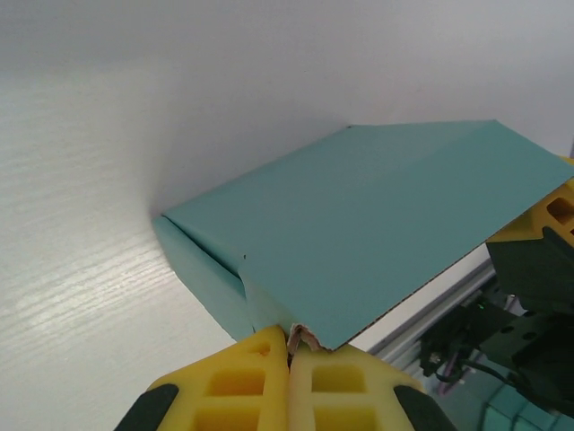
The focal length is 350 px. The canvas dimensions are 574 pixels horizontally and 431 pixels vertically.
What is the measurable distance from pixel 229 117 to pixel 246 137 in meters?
0.016

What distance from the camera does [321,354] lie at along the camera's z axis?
0.075 metres

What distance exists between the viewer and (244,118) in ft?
0.650

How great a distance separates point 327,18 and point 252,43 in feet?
0.184

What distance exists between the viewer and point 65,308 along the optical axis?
0.563 feet

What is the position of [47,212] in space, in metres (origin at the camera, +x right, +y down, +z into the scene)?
(-0.105, -0.001, 0.155)

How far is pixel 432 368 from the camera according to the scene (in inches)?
17.58

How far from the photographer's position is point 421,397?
2.33 inches

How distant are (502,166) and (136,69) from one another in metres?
0.156

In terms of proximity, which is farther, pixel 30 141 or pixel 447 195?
pixel 30 141

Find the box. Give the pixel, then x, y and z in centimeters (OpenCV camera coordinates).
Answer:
[377,225], at (2.7, 0.3, 10.2)

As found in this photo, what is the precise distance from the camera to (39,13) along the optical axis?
0.440ft

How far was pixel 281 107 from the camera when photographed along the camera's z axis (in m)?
0.210

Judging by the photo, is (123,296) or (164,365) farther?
(164,365)

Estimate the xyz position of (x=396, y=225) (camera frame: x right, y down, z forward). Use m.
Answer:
(0.032, 0.003, 0.101)

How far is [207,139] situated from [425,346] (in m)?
0.388

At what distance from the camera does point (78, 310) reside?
176 millimetres

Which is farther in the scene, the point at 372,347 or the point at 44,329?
the point at 372,347
